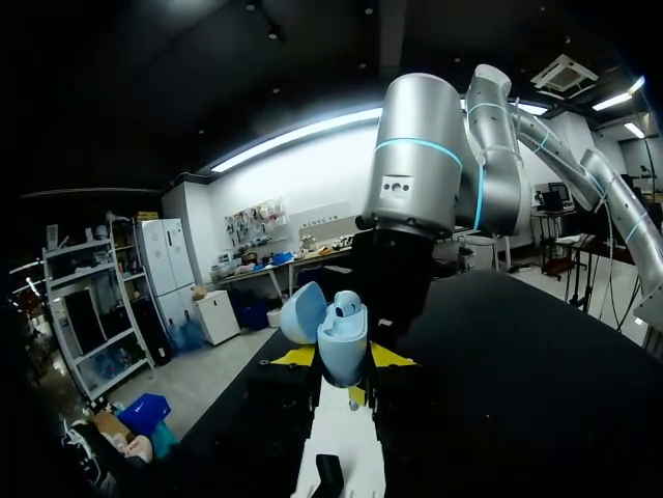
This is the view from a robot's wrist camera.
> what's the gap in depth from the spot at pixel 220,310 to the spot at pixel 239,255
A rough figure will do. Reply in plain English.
101 cm.
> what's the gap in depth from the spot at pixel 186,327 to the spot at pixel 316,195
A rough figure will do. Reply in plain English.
90 cm.
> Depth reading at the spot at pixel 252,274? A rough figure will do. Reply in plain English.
The spot at pixel 252,274 sits about 277 cm away.
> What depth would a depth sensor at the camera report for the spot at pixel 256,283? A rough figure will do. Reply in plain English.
315 cm from the camera.
